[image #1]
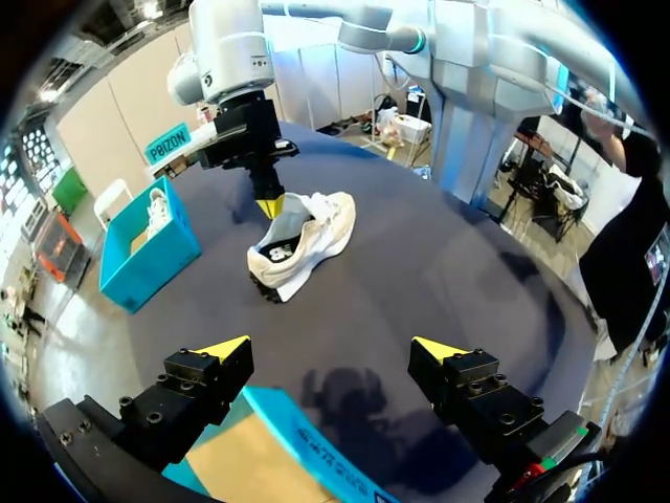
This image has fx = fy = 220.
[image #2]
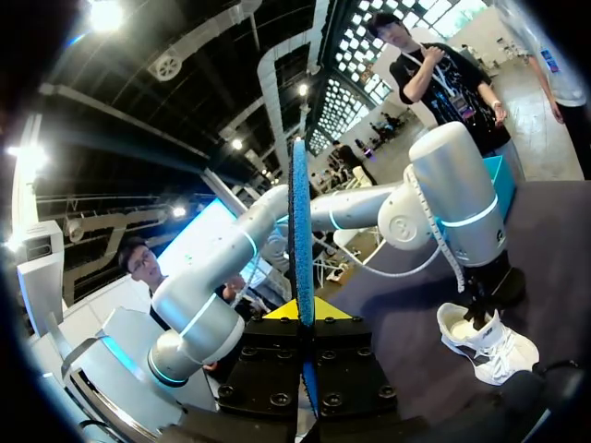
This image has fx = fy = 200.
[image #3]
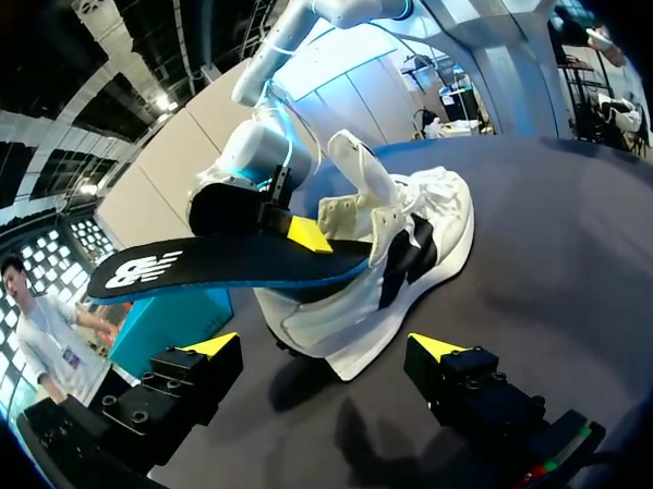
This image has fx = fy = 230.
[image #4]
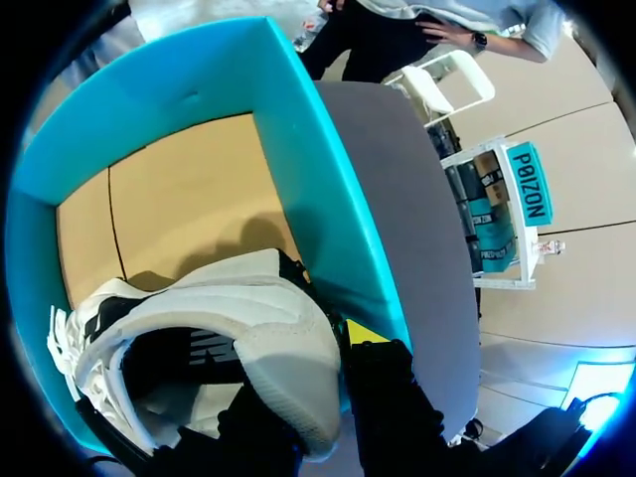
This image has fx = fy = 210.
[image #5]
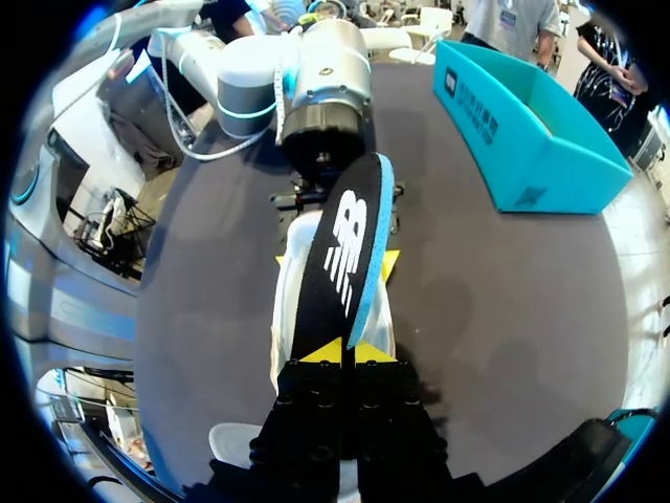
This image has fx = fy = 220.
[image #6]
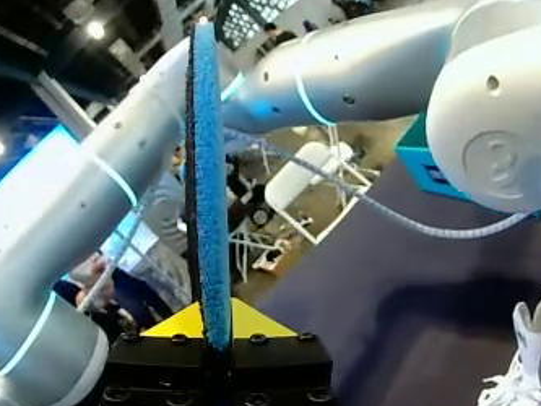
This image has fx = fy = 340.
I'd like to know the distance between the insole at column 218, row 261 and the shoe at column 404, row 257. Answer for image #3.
Straight line: 5.8 inches.

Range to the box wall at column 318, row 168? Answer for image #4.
Roughly 4.8 inches from the viewpoint.

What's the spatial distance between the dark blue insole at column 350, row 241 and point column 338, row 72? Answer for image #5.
~8.0 inches

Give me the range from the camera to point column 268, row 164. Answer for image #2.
Close to 286.9 inches.

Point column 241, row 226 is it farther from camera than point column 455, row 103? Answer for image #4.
no

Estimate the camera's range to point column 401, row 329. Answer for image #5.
It's about 8.6 inches away.

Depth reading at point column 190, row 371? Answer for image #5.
Approximately 8.7 inches.

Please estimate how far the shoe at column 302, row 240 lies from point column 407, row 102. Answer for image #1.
Estimated: 108.9 inches.

